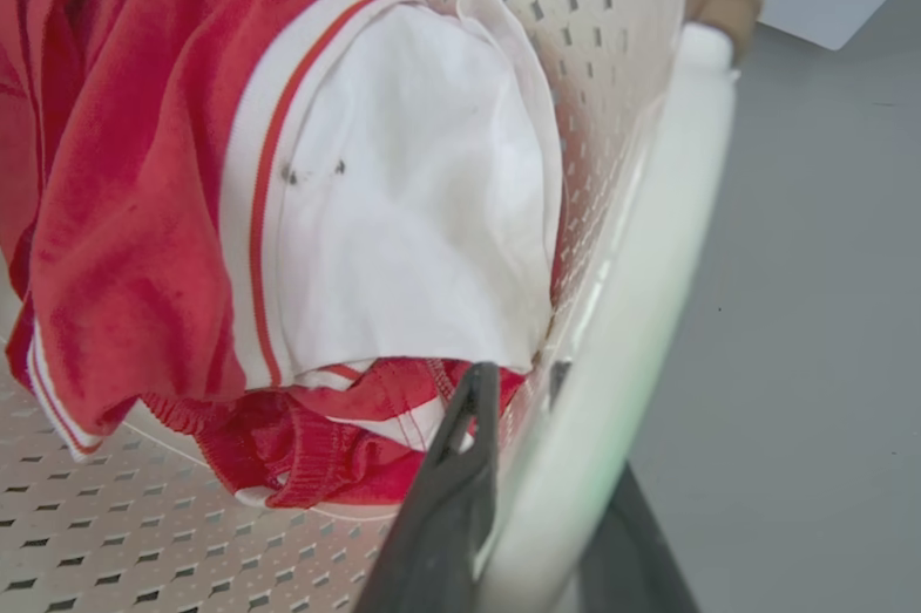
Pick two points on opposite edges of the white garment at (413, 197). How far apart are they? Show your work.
Real size ≈ 12.0 cm
Opposite edges: (413, 356), (415, 5)
Apparent size = √((415 - 413)² + (356 - 5)²) = 351 px
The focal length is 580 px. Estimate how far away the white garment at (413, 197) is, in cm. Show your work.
Depth = focal length × real size / apparent size = 580 × 12.0 / 351 = 19.8 cm
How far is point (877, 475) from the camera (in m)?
0.322
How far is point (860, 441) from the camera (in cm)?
32.3
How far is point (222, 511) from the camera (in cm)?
22.4
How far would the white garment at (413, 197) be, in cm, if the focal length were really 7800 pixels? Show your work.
Depth = focal length × real size / apparent size = 7800 × 12.0 / 351 = 266.7 cm
